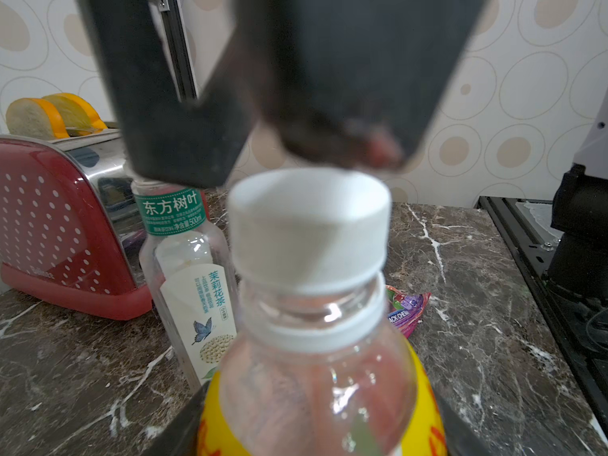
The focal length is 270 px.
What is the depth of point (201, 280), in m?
0.196
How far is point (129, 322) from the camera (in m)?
0.328
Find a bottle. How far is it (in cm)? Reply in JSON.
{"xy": [186, 264], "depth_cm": 18.8}
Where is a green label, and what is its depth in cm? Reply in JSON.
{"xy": [172, 212], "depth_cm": 17.9}
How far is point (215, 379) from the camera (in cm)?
7.5
